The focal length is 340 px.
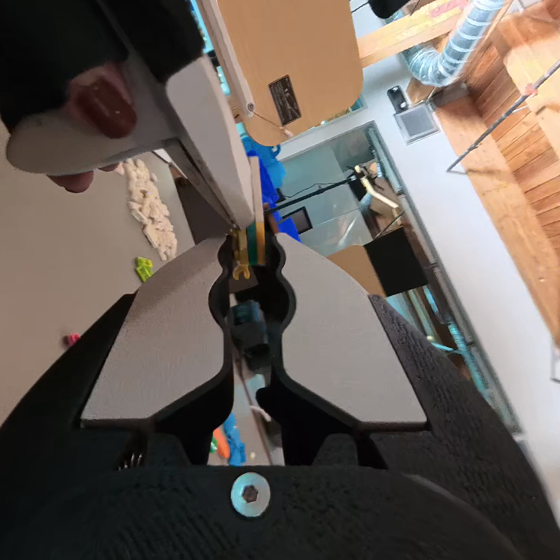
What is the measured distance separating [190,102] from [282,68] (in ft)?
1.732

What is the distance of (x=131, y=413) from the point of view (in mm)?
65

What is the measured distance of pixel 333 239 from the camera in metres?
4.068

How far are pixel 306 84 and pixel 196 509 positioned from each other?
0.621m

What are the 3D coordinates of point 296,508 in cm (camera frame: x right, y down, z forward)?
(0.2, 3.2, 5.1)

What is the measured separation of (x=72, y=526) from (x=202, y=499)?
0.018m

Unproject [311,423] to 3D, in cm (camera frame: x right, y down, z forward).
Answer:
(0.6, 2.9, 7.3)

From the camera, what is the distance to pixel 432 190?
3.952 metres

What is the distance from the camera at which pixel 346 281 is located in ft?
0.336

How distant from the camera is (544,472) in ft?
12.199

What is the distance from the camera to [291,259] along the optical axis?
0.362 ft

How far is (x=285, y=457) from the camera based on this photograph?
1.131 feet

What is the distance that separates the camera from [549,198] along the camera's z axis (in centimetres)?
350.3

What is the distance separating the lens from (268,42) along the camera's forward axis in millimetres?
499

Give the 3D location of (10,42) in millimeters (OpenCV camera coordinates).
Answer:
(-58, -51, 65)

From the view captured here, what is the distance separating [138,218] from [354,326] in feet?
1.039
